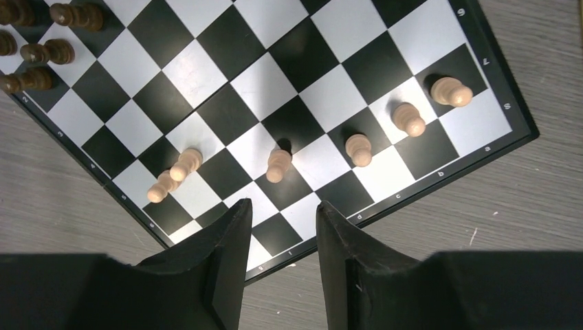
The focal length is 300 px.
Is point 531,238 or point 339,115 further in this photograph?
point 531,238

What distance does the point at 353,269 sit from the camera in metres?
0.06

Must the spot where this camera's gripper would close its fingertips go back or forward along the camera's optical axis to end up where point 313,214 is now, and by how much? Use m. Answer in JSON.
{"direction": "forward", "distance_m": 0.074}

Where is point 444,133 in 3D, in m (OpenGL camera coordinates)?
(0.100, 0.023, -0.189)

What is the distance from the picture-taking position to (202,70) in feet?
0.62

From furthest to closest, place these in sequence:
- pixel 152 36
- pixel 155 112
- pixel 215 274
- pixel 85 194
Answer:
pixel 85 194 > pixel 155 112 > pixel 152 36 > pixel 215 274

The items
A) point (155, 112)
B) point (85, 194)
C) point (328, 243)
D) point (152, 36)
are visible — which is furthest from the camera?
point (85, 194)

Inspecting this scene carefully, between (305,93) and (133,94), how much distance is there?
117mm

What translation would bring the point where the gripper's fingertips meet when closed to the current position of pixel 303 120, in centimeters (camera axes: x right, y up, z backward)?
(1.3, 4.9, -4.6)

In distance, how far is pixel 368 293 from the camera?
0.172 ft

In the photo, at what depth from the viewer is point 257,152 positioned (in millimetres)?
208

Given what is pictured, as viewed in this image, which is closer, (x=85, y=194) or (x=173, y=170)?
(x=173, y=170)

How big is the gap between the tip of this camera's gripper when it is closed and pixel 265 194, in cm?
7.3

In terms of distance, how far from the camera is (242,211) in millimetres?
120

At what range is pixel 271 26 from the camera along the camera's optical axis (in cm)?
17.4

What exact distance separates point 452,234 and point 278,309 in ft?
0.57

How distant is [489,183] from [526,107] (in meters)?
0.06

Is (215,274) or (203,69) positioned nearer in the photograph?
(215,274)

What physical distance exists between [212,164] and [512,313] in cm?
20.3

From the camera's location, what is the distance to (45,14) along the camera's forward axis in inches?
7.32

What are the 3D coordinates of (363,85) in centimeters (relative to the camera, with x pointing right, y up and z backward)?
(4.6, 5.1, -18.2)

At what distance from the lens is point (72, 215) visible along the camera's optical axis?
273 mm

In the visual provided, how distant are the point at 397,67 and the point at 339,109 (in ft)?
0.14

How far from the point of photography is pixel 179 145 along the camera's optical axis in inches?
8.38

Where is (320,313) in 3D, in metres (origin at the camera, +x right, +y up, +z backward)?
(0.031, -0.141, -0.288)

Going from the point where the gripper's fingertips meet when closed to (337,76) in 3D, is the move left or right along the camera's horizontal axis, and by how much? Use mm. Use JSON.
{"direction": "right", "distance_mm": 33}

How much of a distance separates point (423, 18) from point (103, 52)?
0.20 meters
